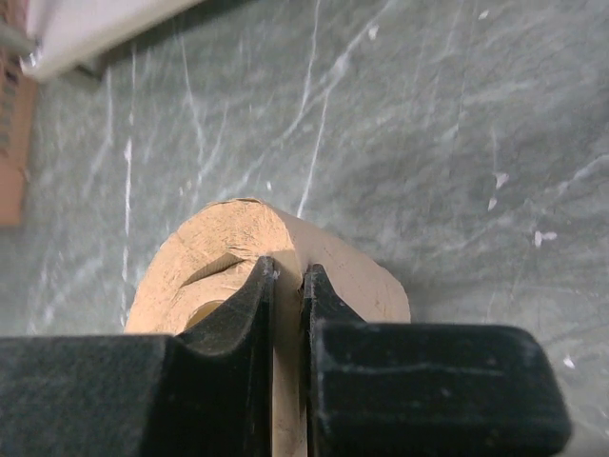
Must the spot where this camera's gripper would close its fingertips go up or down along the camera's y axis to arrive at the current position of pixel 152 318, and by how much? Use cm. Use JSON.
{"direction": "down", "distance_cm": 2.4}

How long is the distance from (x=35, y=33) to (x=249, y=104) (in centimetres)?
24.6

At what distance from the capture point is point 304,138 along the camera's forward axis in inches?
11.49

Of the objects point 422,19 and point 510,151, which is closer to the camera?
point 510,151

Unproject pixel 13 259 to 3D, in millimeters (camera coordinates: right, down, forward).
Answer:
(-349, 39, 434)

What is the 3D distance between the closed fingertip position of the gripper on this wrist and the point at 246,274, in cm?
2.3

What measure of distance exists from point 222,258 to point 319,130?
0.16 meters

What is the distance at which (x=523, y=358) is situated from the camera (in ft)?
0.10

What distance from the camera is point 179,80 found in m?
0.37

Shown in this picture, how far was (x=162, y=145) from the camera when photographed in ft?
1.18

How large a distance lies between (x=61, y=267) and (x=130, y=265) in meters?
0.11

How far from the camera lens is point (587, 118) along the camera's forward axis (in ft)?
0.70

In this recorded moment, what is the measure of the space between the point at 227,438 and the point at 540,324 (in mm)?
198

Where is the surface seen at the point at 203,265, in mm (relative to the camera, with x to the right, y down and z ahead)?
(-47, 17, 162)

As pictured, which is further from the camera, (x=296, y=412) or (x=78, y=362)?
(x=296, y=412)

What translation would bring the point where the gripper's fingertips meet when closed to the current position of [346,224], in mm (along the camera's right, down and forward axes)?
(28, -18, 115)

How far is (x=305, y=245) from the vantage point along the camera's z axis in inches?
5.79

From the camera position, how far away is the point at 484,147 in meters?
0.23

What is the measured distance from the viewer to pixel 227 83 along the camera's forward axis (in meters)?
0.34

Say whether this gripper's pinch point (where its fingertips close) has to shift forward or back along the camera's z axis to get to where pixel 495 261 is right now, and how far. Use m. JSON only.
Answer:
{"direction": "forward", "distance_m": 0.070}

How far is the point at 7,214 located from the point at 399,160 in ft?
1.49

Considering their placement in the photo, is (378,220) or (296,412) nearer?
(296,412)

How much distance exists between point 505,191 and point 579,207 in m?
0.04

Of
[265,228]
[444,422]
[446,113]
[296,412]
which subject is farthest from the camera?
[446,113]

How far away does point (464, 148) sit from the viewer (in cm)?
23.9

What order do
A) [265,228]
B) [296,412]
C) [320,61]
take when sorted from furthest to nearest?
[320,61]
[265,228]
[296,412]

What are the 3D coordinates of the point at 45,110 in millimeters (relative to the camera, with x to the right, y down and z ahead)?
(-333, -143, 462)
